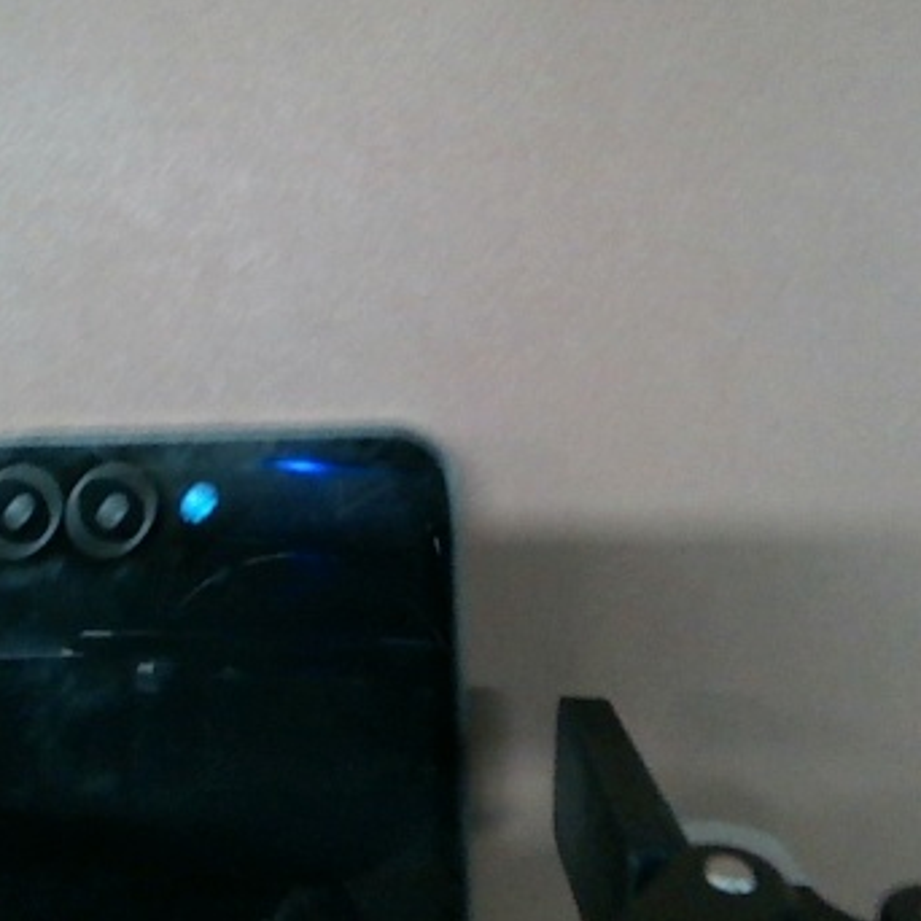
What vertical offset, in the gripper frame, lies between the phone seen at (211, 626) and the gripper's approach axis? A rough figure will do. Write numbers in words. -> Up by two centimetres.
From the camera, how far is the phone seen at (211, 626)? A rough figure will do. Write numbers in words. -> Fifteen centimetres.
